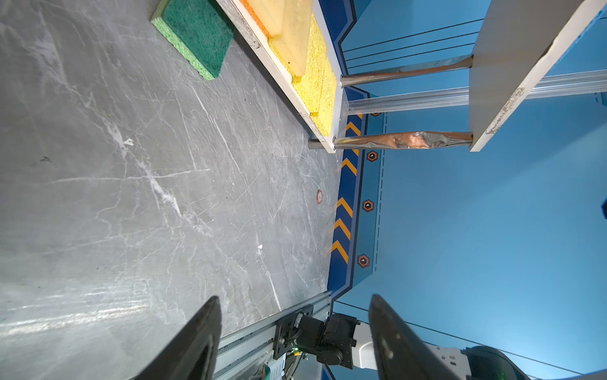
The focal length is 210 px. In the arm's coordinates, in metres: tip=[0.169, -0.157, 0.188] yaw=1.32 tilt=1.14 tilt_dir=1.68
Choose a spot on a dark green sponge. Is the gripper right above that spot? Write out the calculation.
Dark green sponge: at (193, 22)
Where the gripper would land: (93, 240)
Error right in the picture ≈ 0.090 m
Error up in the picture ≈ 0.188 m
Picture right, in the arm's axes = (cos(yaw), sin(yaw)) = (cos(1.32), sin(1.32)) = (0.248, 0.969)
Picture up, in the arm's axes = (-sin(yaw), cos(yaw)) = (-0.969, 0.248)
Move = error right * picture right + error up * picture up = 0.090 * (0.248, 0.969) + 0.188 * (-0.969, 0.248) = (-0.160, 0.134) m
Target = tip + move = (0.169, -0.157) + (-0.160, 0.134) = (0.009, -0.023) m
Length of the move = sqrt((-0.160)^2 + 0.134^2) = 0.209 m
Lined up (within 0.02 m)? 0.209 >= 0.02, so no
